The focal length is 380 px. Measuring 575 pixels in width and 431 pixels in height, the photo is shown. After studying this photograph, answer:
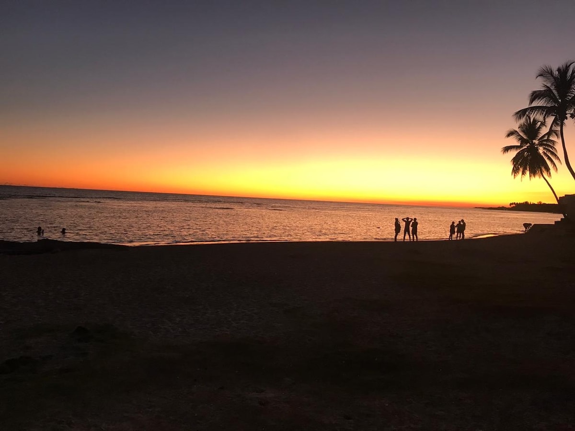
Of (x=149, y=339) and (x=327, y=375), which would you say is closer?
(x=327, y=375)

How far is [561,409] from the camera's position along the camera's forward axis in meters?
5.79

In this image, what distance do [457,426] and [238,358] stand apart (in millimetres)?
4319

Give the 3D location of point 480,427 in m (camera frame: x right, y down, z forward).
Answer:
(2.77, 3.04, 5.49)

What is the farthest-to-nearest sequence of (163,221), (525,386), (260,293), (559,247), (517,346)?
(163,221) → (559,247) → (260,293) → (517,346) → (525,386)

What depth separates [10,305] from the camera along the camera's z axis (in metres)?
11.3

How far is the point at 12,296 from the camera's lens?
1224 cm

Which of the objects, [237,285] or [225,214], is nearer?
[237,285]

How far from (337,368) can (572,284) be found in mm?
12056

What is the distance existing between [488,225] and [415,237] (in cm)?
5131

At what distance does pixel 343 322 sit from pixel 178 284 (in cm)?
711

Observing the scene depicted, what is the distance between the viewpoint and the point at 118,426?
5297 mm

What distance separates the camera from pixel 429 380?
23.3 ft

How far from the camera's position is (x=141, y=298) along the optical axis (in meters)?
12.8

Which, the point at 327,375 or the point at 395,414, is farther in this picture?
the point at 327,375

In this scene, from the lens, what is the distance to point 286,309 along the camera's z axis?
1193 centimetres

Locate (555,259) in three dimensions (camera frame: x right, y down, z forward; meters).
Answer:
(15.09, 2.47, 21.53)

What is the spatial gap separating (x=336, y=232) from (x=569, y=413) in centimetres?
4452

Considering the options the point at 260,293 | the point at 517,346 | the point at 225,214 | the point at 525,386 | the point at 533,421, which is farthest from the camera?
the point at 225,214

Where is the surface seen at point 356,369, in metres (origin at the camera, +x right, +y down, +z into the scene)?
(1.37, 3.08, 7.62)

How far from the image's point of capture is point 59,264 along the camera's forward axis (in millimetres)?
18031

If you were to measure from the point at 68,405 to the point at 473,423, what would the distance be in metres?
6.03

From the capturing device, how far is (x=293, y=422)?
5.59m
